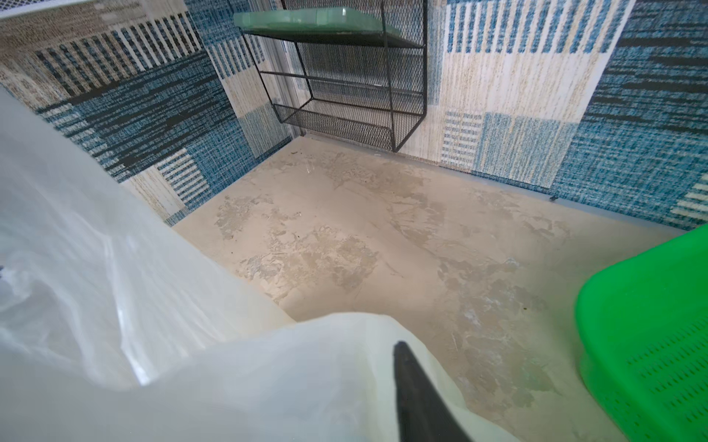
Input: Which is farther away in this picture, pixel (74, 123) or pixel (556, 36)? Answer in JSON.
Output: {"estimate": "pixel (74, 123)"}
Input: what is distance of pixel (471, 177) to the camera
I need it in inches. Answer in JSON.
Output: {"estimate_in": 19.2}
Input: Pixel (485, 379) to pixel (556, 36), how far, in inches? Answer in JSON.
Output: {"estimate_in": 16.2}
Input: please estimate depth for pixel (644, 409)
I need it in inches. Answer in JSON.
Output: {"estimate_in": 6.3}
